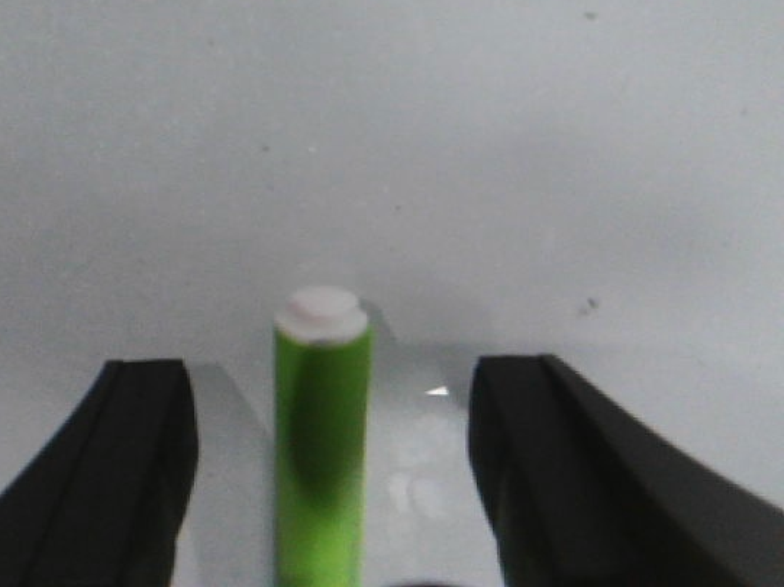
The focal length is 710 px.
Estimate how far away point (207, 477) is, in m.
0.133
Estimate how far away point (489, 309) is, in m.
0.125
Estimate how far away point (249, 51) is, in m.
0.115
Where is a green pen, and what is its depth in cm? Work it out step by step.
Position in the image: (322, 326)
Edges: (276, 436), (364, 436)
Size in the image = 364 - 276 = 88 px
Actual size ~ 1.5 cm
Distance = focal length * actual size / size in the image = 710 * 1.5 / 88 = 12.1 cm
